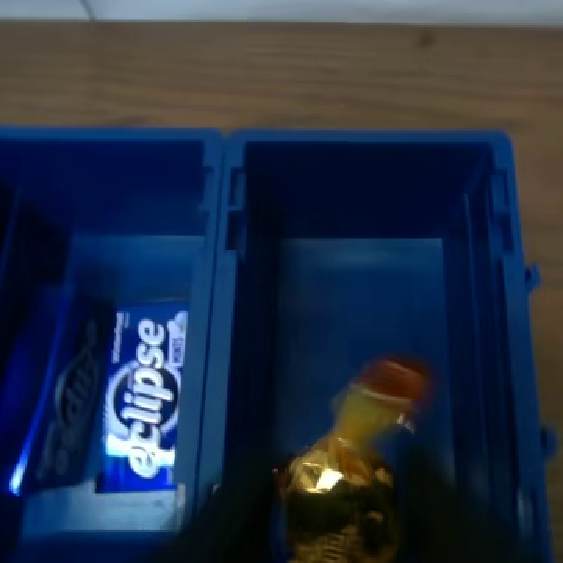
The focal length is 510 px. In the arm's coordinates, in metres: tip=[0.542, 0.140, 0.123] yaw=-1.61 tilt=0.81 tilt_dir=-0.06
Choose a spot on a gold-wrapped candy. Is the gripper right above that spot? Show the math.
Gold-wrapped candy: pixel (340, 479)
Going straight down, the gripper lands at: (345, 443)
Offset right in the image: about -0.001 m
Offset up in the image: about -0.006 m
Image right, in the arm's axes = (cos(yaw), sin(yaw)) = (cos(-1.61), sin(-1.61)) = (-0.039, -0.999)
Image up, in the arm's axes = (-sin(yaw), cos(yaw)) = (0.999, -0.039)
Move = offset right * image right + offset up * image up = -0.001 * (-0.039, -0.999) + (-0.006) * (0.999, -0.039) = (-0.006, 0.001) m
Goal = tip + move = (0.542, 0.140) + (-0.006, 0.001) = (0.536, 0.141) m
Distance to move = sqrt((-0.006)^2 + 0.001^2) = 0.006 m
Lined up (within 0.02 m)? 0.006 < 0.02, so yes
